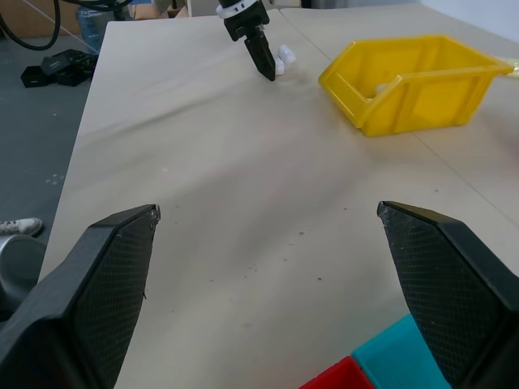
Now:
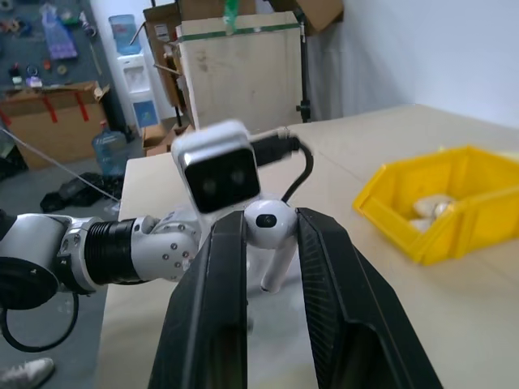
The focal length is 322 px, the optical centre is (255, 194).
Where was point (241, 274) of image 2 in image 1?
on the gripper
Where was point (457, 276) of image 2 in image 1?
[392, 147]
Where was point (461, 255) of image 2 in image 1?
[401, 130]
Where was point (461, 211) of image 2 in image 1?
[407, 82]
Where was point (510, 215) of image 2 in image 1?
[453, 99]
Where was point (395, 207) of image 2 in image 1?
[358, 88]
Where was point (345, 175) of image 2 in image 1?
[323, 59]
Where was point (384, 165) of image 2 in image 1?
[354, 41]
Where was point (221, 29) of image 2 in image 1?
out of view
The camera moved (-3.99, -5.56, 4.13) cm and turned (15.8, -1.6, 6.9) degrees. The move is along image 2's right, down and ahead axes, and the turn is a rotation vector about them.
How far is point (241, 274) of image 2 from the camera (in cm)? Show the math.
Same point in image 1: it moves with the camera, so can't triangulate
Depth ≈ 6.7 cm
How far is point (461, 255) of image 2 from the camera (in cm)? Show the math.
Same point in image 1: (401, 130)
Lens distortion: small
Without the rotation = (401, 130) rotated by (-15.8, 1.6, -6.9) degrees = (405, 202)
Parallax in x = 405 - 461 = -56 px
Pixels from centre = 405 - 255 = 150 px
Depth = (focal length * move right - pixels from centre * move ahead) / parallax = (322 * (-3.99) - 150 * 4.13) / (-56) = (-1284.78 - 619.5) / (-56) = -1904.28 / (-56) = 34.0 cm
